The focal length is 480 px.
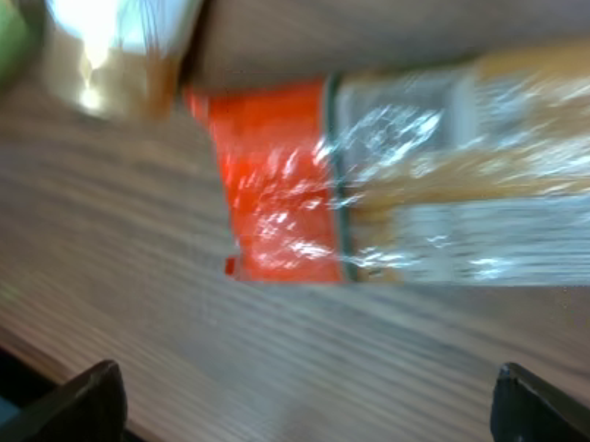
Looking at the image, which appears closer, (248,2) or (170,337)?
(248,2)

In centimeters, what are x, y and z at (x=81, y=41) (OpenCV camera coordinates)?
(-7.2, -6.0, 15.9)

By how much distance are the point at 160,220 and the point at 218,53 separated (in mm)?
91

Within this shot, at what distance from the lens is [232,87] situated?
0.205 metres

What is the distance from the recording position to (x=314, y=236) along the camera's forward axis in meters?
0.178

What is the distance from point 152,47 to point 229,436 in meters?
0.224

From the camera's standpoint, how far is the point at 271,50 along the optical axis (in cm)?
19.3

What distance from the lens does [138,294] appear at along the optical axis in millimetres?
269

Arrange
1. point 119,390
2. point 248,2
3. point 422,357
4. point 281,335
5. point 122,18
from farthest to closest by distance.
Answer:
point 281,335 → point 422,357 → point 248,2 → point 122,18 → point 119,390

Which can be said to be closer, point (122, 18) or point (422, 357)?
point (122, 18)

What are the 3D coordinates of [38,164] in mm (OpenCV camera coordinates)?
(-140, -31, 261)

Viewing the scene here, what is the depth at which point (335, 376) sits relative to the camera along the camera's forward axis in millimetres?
242

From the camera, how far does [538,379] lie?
0.272ft

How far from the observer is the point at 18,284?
0.996ft

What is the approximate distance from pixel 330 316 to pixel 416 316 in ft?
0.135

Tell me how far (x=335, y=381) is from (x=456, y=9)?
0.179 m

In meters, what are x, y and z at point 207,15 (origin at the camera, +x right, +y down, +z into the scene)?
(-0.036, -0.086, 0.197)

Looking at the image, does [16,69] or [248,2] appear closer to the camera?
[248,2]

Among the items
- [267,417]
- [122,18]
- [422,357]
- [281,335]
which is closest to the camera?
[122,18]

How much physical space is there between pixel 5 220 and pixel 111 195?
8.7 cm

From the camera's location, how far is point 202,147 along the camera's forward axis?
0.723 feet

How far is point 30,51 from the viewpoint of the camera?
231mm

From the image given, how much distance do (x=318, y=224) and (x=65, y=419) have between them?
11.4 centimetres
